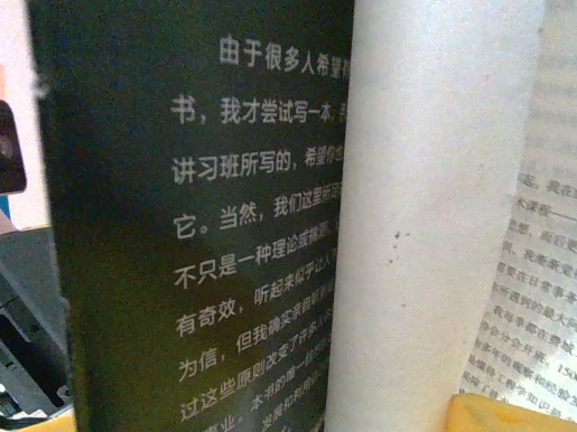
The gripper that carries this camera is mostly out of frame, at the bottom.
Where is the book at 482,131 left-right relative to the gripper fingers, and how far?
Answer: From here, 2.6 cm right.
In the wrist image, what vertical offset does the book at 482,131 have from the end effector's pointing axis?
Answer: Jog 5.9 cm up.
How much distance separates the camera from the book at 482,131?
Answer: Roughly 6.9 cm from the viewpoint.
